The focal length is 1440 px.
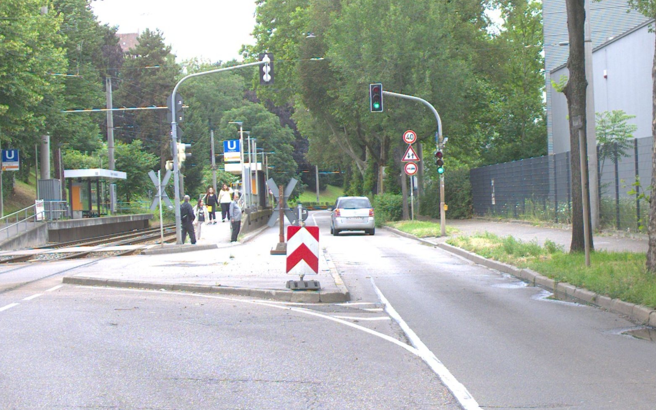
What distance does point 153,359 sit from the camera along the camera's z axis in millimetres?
13653

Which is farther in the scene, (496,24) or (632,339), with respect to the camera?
(496,24)

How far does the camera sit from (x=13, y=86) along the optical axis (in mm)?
58038

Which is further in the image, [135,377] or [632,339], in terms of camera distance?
[632,339]

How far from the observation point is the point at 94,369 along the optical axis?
12.7 meters

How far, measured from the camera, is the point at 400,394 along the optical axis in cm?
1137

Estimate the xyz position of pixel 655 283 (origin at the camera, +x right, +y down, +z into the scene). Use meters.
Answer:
(4.29, 1.02, 18.85)

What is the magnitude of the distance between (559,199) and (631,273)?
30.8m

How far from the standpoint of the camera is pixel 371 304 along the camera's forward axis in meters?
21.2

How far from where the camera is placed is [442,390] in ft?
37.9

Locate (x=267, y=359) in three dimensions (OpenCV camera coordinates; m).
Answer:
(-0.57, 1.45, 13.54)

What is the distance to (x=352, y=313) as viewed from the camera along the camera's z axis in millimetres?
19457

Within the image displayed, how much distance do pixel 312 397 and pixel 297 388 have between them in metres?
0.57

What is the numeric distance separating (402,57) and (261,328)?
50037 millimetres

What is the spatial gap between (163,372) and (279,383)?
1.22 metres

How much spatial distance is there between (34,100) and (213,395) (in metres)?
50.8

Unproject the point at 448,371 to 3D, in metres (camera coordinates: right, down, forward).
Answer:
(1.09, 1.49, 12.89)

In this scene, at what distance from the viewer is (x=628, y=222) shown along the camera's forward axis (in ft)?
135

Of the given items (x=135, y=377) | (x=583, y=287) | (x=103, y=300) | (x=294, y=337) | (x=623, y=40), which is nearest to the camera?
(x=135, y=377)

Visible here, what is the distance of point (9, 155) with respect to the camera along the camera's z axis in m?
75.1

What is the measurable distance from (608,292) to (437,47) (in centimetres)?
4621

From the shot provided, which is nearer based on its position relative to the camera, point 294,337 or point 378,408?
point 378,408

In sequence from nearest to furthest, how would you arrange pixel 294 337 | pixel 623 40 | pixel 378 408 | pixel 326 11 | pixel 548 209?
pixel 378 408, pixel 294 337, pixel 548 209, pixel 623 40, pixel 326 11
